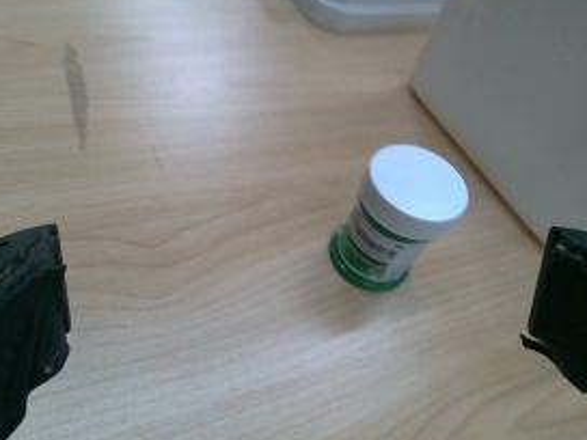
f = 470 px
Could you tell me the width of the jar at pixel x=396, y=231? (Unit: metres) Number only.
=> 0.032
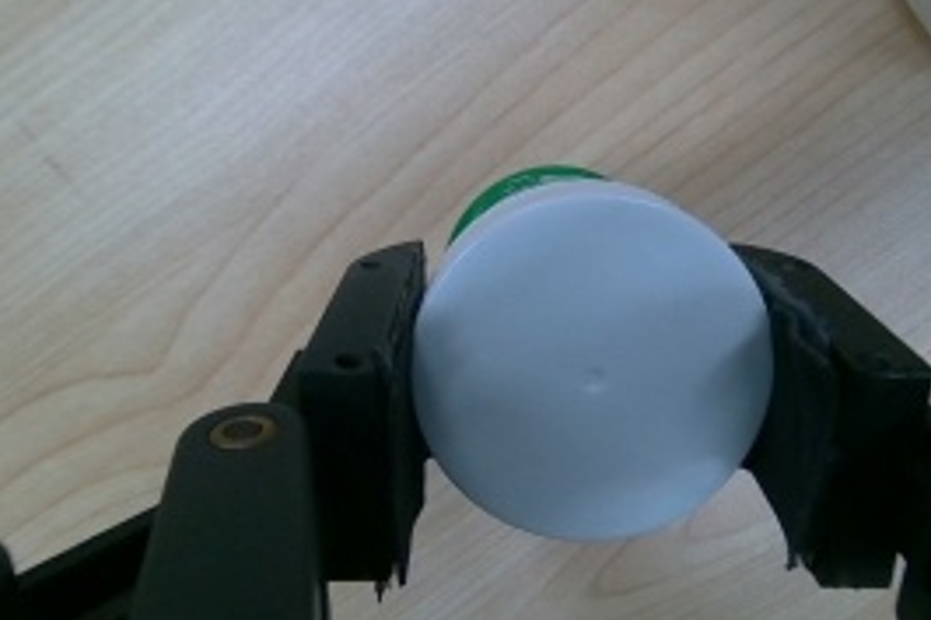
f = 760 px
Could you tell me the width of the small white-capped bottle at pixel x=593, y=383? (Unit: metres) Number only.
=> 0.038
